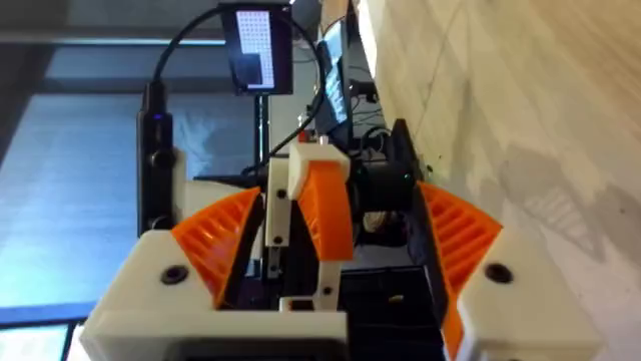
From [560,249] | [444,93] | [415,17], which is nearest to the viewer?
[560,249]

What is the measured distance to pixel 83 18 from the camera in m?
2.512

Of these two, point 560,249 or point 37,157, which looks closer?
point 560,249

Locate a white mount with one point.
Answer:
[315,154]

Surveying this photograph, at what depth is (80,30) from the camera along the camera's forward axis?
8.269 ft

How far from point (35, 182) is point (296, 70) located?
1.774 meters

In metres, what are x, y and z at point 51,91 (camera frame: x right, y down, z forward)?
(-1.773, -0.541, 2.371)

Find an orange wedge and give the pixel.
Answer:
[333, 217]

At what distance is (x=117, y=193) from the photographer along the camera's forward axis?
210.8 centimetres

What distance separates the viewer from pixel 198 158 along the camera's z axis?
2328 mm

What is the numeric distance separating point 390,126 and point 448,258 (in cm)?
47.2

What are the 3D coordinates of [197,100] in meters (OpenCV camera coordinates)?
(-0.876, -0.513, 2.525)

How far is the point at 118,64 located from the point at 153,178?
2655mm

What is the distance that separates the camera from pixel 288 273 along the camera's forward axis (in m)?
0.293

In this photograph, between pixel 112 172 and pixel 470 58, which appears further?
pixel 112 172

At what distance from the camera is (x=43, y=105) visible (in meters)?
2.316

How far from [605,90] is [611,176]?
48mm

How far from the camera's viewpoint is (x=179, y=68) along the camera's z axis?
2.626 metres

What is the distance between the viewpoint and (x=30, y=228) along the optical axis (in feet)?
6.465
